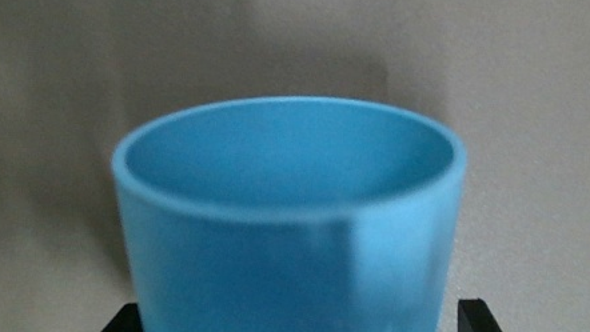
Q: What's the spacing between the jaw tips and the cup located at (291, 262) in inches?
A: 2.8 in.
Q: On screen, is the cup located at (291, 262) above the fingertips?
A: Yes.
